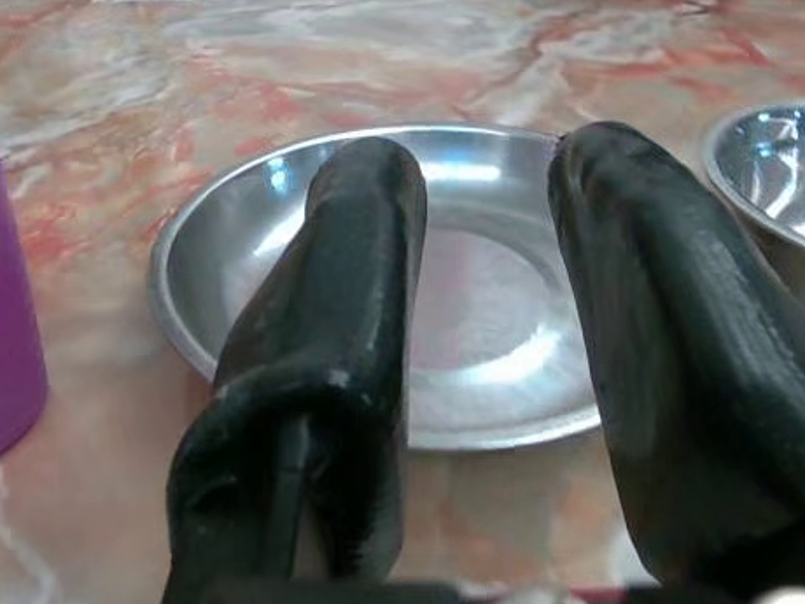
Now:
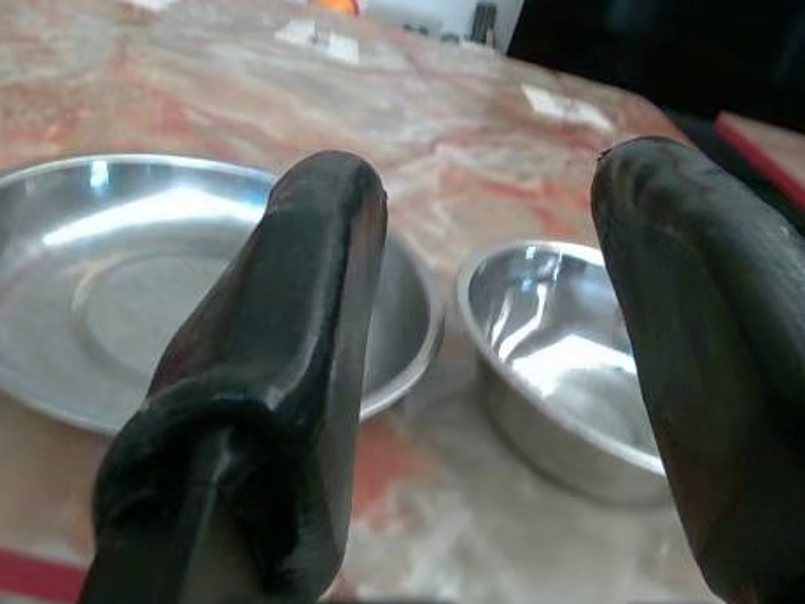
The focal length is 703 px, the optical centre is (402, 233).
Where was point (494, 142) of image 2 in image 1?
[590, 25]
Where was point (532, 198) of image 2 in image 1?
[665, 70]
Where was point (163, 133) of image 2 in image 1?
[275, 119]
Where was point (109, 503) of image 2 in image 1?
on the gripper
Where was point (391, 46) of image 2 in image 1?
out of view
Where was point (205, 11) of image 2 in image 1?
out of view
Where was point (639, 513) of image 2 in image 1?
out of view
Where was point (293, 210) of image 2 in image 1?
on the gripper
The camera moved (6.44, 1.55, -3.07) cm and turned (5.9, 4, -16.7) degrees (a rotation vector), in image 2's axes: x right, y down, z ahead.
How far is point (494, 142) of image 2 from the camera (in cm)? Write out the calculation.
Same point in image 1: (590, 25)
Lens distortion: small
With the camera's turn undone = (590, 25) rotated by (-5.9, -4, 16.7) degrees = (575, 157)
Parallax in x = 575 - 494 = 81 px
Pixels from centre = 575 - 402 = 173 px
Depth = (focal length * move right - pixels from centre * move ahead) / parallax = (703 * 6.44 - 173 * (-3.07)) / 81 = (4527.32 - (-531.11)) / 81 = 5058.43 / 81 = 62.4 cm
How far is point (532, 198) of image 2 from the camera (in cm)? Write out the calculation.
Same point in image 1: (665, 70)
Lens distortion: small
With the camera's turn undone = (665, 70) rotated by (-5.9, -4, 16.7) degrees = (632, 219)
Parallax in x = 632 - 532 = 100 px
Pixels from centre = 632 - 402 = 230 px
Depth = (focal length * move right - pixels from centre * move ahead) / parallax = (703 * 6.44 - 230 * (-3.07)) / 100 = (4527.32 - (-706.1)) / 100 = 5233.42 / 100 = 52.3 cm
